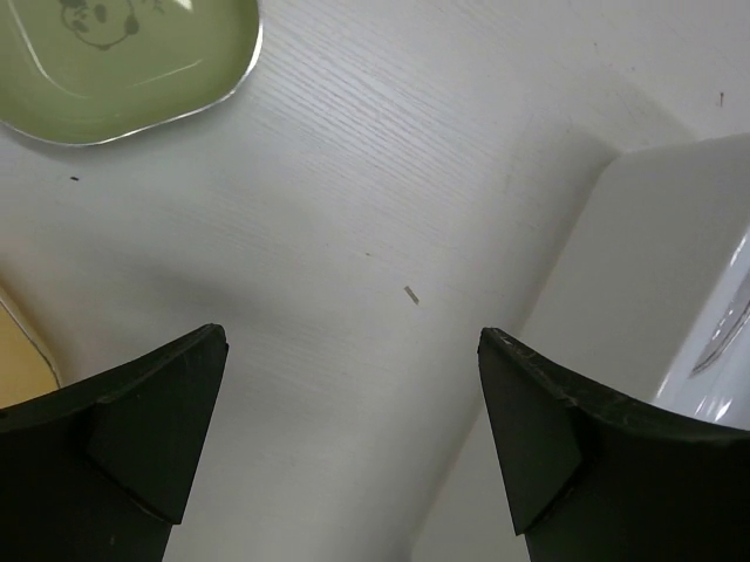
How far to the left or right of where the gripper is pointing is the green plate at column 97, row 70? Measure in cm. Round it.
Left: 14 cm

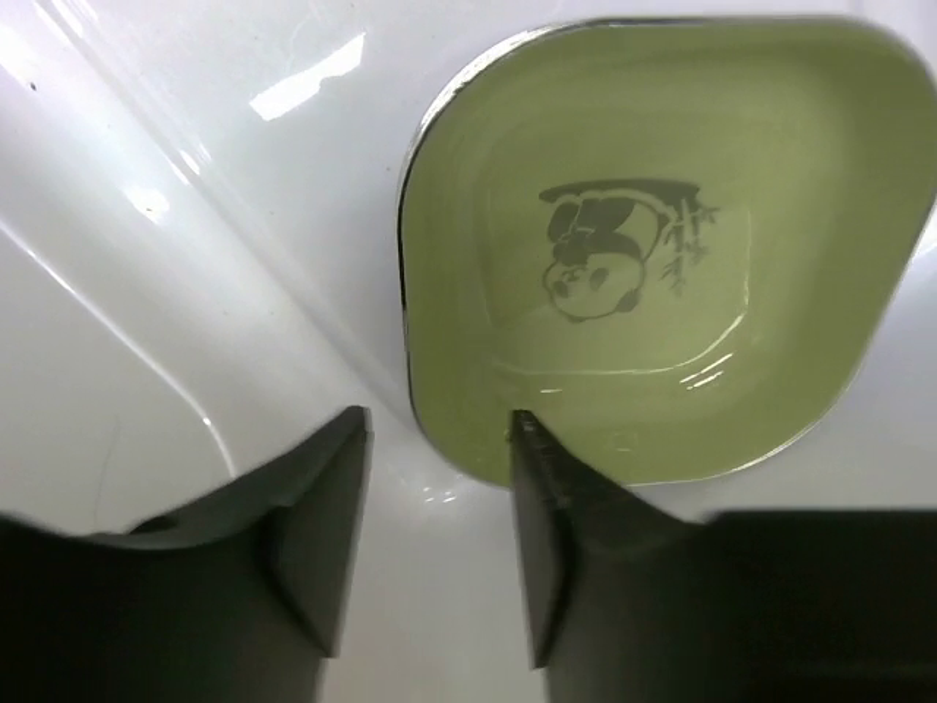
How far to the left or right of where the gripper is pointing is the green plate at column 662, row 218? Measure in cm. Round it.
Right: 7 cm

